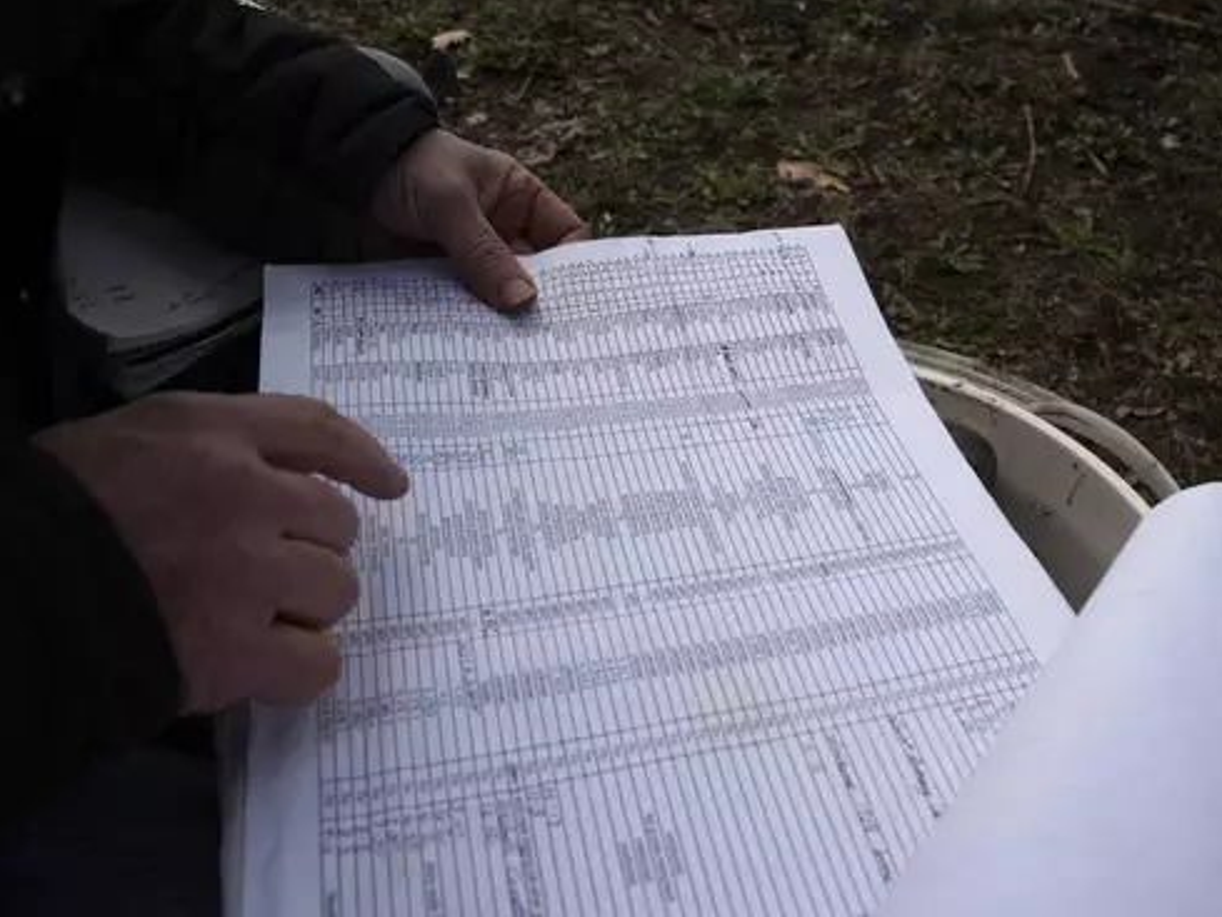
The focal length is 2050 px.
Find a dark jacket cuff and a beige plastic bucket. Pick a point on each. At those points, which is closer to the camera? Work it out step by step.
Dark jacket cuff: at (91, 603), depth ≈ 73.1 cm
Beige plastic bucket: at (1048, 465), depth ≈ 106.6 cm
Comparison: 73.1 < 106.6
Closer to the camera: dark jacket cuff
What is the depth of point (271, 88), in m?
0.991
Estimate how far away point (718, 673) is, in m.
0.867
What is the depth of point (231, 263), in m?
0.997
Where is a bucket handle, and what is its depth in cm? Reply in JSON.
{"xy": [1060, 418], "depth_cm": 115.2}
